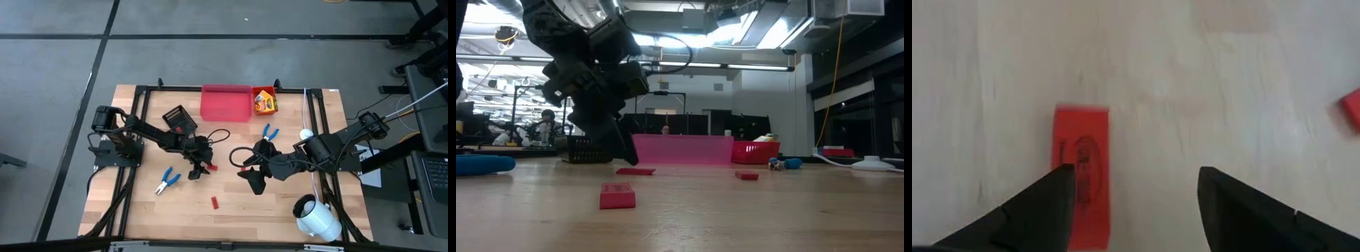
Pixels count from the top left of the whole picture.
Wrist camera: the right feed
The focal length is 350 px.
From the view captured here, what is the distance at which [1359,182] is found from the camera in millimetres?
173

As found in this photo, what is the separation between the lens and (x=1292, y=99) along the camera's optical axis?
0.174 metres

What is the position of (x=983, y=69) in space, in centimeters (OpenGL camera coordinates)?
(-5.7, 2.1, -12.5)

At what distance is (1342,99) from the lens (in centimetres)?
18.6

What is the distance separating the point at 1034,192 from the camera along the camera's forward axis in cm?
8.1

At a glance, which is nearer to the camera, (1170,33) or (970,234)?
(970,234)

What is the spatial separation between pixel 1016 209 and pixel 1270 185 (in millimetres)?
118

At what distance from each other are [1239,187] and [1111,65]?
0.250 feet

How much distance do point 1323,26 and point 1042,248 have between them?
194mm

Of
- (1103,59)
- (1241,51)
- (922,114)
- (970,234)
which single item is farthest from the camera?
(1241,51)

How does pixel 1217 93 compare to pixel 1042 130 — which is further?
pixel 1217 93

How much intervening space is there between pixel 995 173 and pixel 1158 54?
85 millimetres

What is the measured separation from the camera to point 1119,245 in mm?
124

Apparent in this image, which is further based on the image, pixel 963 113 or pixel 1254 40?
pixel 1254 40

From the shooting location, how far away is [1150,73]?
0.150 meters

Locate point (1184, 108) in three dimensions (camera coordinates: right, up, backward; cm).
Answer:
(2.0, 0.8, -15.1)

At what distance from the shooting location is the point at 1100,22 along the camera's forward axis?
0.489 feet

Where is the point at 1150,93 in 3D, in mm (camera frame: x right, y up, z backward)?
(5, 14, -147)

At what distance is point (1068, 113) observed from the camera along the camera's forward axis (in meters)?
0.125

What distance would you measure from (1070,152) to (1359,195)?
13.8 cm

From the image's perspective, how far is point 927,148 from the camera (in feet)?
0.361

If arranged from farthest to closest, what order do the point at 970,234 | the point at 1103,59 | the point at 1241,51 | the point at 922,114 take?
the point at 1241,51, the point at 1103,59, the point at 922,114, the point at 970,234
